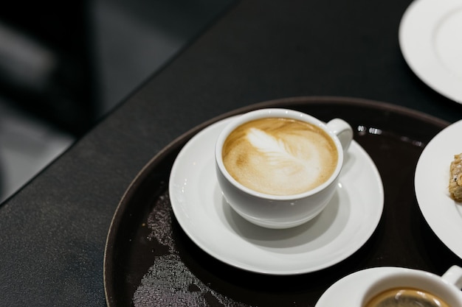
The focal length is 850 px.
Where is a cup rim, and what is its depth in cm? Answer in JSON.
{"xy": [275, 114], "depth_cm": 65.4}
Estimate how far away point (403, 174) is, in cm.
67.4
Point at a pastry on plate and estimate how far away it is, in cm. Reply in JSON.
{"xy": [456, 178], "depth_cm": 61.4}
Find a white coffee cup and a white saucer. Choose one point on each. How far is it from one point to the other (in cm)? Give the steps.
White coffee cup: pixel (281, 203), depth ≈ 58.6 cm
White saucer: pixel (269, 242), depth ≈ 61.4 cm
Gap across the image ≈ 3.1 cm
Depth gap = 61.4 - 58.6 = 2.8 cm
Total distance = sqrt(gap across the image^2 + depth gap^2) = sqrt(3.1^2 + 2.8^2) = 4.2 cm
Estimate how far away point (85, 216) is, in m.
0.651
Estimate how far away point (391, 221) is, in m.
0.641
